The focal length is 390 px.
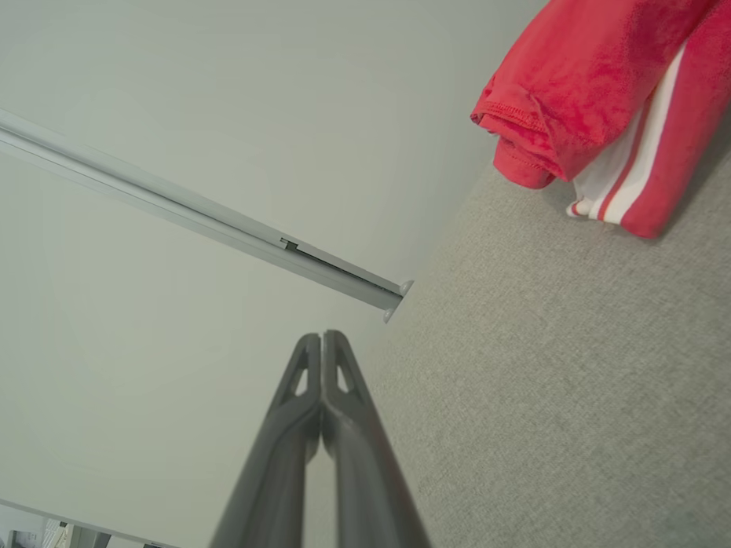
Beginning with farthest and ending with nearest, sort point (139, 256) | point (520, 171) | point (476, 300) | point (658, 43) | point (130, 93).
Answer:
1. point (139, 256)
2. point (130, 93)
3. point (476, 300)
4. point (520, 171)
5. point (658, 43)

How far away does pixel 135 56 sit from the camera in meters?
0.595

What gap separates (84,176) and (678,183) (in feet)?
2.618

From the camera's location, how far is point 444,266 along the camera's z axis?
39.3 centimetres

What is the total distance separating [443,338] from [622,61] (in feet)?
0.664

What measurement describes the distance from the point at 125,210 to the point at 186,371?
373 millimetres

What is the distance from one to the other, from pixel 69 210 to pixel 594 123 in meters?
0.811

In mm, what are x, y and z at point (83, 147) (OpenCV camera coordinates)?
(-488, -222, 633)

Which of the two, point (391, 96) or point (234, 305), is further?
point (234, 305)

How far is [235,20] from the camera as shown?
0.596m

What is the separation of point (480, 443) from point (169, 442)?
93.3 centimetres

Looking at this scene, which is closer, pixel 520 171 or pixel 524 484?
pixel 524 484

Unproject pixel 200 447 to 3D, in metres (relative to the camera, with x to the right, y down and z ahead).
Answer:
(-0.420, 0.444, 0.915)

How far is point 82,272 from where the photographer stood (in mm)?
713

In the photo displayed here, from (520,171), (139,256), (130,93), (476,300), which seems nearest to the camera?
(520,171)

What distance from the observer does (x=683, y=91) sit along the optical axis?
18.1 centimetres

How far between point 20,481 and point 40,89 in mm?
1021

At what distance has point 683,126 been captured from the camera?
7.15 inches

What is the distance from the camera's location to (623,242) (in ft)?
0.691

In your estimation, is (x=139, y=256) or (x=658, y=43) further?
(x=139, y=256)

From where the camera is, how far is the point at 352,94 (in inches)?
25.95

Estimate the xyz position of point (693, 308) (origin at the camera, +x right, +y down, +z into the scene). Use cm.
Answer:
(13.0, 1.4, 16.7)

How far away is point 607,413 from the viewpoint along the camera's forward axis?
17.5cm
